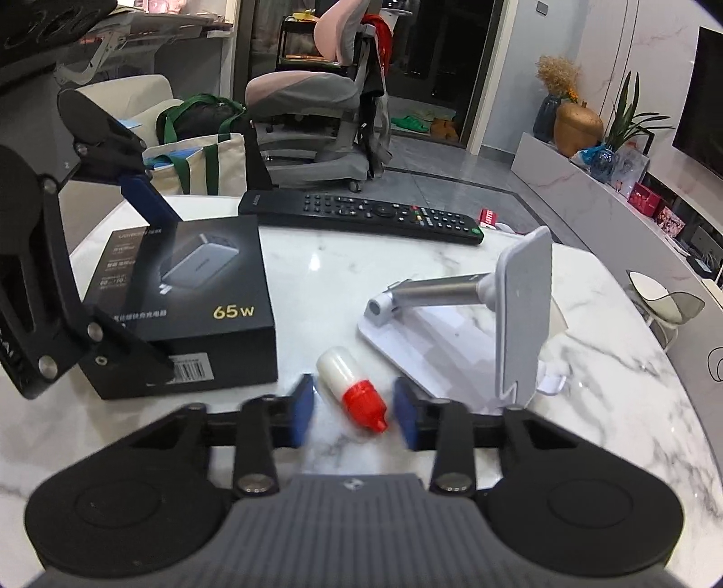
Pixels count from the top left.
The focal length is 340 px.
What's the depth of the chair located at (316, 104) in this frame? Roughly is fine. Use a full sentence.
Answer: The chair located at (316, 104) appears at a camera distance of 104 cm.
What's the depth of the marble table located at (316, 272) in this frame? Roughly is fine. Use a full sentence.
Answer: The marble table located at (316, 272) appears at a camera distance of 25 cm.
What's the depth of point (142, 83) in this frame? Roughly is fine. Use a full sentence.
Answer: Point (142, 83) appears at a camera distance of 69 cm.
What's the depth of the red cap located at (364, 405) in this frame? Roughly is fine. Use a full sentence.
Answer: The red cap located at (364, 405) appears at a camera distance of 16 cm.
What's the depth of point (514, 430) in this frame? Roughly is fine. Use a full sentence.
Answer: Point (514, 430) appears at a camera distance of 7 cm.
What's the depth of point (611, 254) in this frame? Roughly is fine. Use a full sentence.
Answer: Point (611, 254) appears at a camera distance of 123 cm.
